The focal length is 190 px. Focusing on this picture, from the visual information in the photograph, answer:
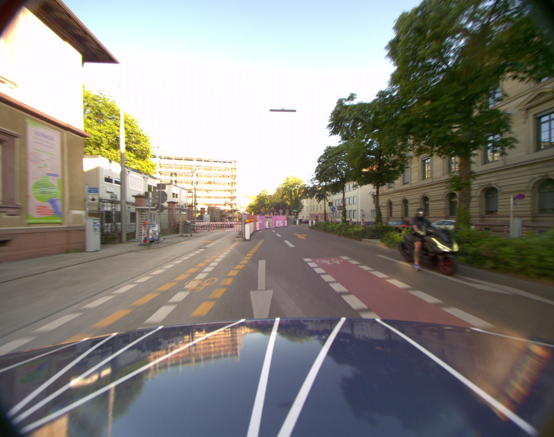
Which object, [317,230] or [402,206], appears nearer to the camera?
[317,230]

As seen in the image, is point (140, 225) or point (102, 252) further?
point (140, 225)

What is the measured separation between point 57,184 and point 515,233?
26555 millimetres

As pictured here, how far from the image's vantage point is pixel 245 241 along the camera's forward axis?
44.8ft

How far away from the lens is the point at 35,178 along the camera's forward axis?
7739mm

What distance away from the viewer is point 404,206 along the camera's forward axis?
28.2 m

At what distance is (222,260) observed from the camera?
8034 mm

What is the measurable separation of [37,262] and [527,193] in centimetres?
2904

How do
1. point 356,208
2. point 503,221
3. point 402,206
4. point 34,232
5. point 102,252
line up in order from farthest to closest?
point 356,208, point 402,206, point 503,221, point 102,252, point 34,232

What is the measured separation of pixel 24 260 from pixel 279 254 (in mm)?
9618

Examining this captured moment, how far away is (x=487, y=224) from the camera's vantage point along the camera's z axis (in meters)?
17.1

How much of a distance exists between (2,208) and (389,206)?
3723 cm

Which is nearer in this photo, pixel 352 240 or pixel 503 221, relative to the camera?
pixel 352 240

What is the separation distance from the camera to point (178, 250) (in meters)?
10.9

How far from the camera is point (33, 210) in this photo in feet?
25.2

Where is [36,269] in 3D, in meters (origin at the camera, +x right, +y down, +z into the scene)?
(-8.16, 1.66, 6.56)

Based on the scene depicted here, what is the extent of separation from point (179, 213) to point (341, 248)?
21.4 m

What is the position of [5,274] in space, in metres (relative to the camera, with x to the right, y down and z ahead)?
(-8.28, 1.65, 5.90)

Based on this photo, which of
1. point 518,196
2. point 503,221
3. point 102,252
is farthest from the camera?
point 503,221

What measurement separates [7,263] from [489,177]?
30.3 meters

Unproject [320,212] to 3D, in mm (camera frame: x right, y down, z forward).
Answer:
(14698, -2877, 67149)

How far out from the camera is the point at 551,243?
4.37 metres

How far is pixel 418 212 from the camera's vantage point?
82.5 ft
